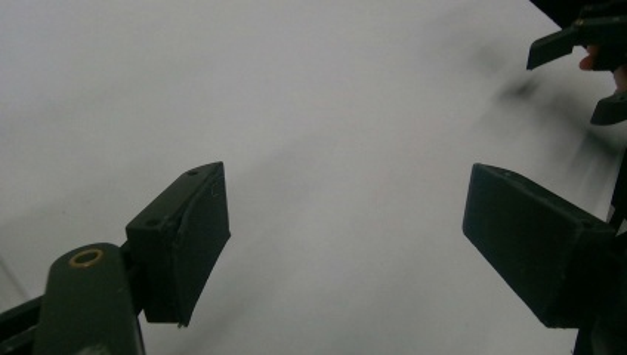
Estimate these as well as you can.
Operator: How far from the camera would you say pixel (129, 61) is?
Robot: approximately 185mm
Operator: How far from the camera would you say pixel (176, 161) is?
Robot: approximately 169mm
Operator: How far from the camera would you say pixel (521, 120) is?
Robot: approximately 300mm
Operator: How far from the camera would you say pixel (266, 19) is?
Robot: approximately 240mm
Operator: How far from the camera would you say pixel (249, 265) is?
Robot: approximately 159mm
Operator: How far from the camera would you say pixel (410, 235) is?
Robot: approximately 199mm
